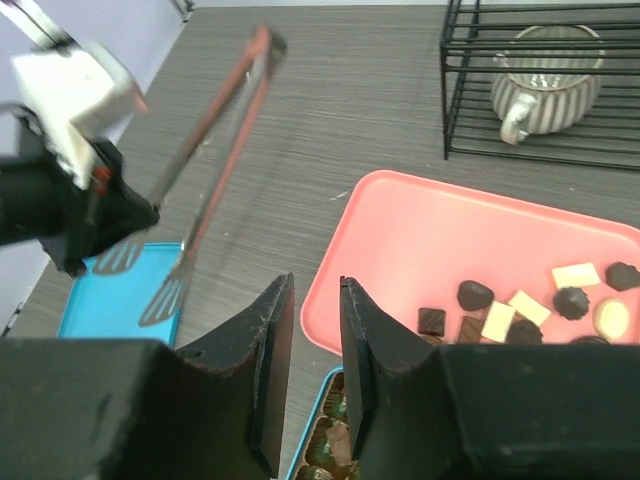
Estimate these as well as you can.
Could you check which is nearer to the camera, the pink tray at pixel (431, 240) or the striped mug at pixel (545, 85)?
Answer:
The striped mug is the nearer one.
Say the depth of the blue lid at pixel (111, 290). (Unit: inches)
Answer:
It's 21.4 inches away.
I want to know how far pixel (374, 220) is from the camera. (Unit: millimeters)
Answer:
460 millimeters.
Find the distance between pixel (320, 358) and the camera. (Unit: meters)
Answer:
About 0.422 meters from the camera.
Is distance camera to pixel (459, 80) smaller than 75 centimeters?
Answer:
Yes.
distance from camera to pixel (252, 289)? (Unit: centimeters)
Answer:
Depth: 47.8 centimeters.
